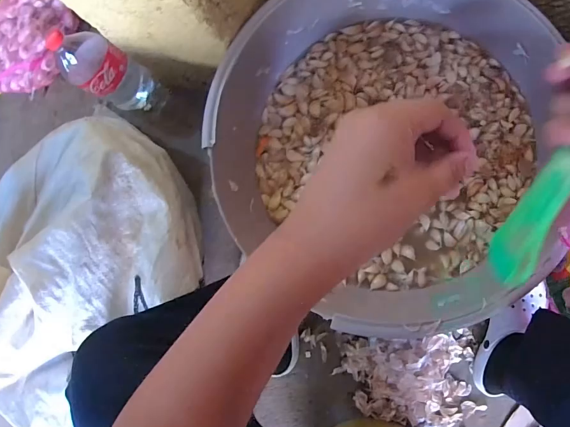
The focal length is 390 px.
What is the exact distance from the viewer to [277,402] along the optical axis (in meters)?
0.66

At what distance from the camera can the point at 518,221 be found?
0.20 metres

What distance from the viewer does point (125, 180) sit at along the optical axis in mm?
486

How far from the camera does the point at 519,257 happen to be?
20.1 cm

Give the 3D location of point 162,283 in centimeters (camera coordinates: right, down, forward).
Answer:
(-15.1, 7.5, 45.1)

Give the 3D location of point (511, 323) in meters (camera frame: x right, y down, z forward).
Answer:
(0.359, 0.177, 0.539)

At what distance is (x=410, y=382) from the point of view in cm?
57.4

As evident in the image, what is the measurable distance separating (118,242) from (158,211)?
68 millimetres

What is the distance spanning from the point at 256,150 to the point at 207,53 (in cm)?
17.6

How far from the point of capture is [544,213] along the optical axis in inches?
7.53

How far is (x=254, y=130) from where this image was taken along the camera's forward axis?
0.62 metres

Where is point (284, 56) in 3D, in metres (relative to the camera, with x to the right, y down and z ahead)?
(-0.017, -0.257, 0.619)

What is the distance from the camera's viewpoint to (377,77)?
624 mm

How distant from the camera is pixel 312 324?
0.66 metres
